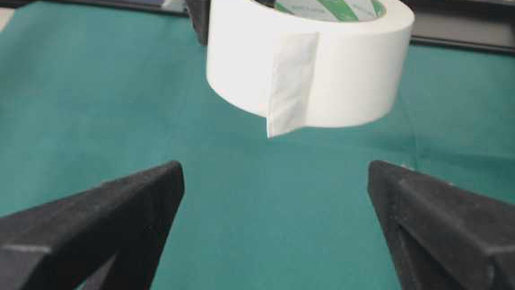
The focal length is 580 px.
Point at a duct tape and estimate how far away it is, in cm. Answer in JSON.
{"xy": [309, 52], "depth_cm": 27.1}
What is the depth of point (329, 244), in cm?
46.4
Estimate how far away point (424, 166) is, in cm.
56.2
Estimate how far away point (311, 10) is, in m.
0.346
